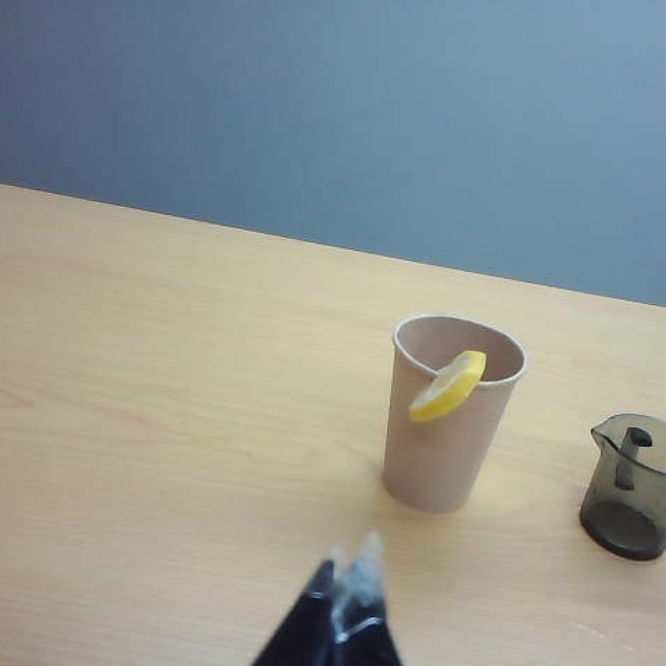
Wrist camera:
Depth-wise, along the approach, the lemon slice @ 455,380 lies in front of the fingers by 18 cm.
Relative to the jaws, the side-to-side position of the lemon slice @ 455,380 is 3 cm to the right.
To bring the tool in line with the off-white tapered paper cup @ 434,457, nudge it right.
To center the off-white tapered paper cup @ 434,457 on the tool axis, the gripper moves 3 cm to the right and 14 cm down.
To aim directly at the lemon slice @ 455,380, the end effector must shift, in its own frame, down.
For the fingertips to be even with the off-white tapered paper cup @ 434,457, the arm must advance 20 cm.
